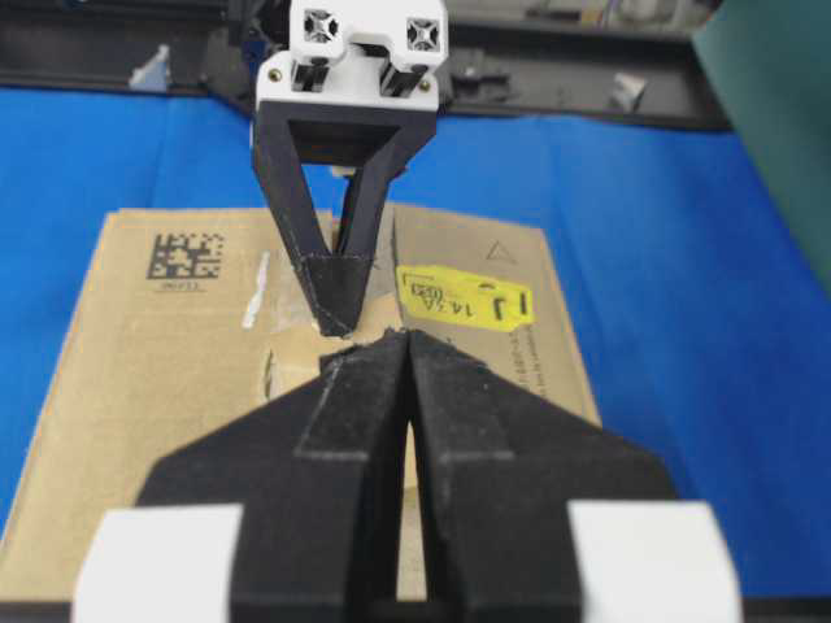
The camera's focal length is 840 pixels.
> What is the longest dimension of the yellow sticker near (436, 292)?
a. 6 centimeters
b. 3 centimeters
a.
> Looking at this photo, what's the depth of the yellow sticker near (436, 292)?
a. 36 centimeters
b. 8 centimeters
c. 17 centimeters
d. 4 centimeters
a.
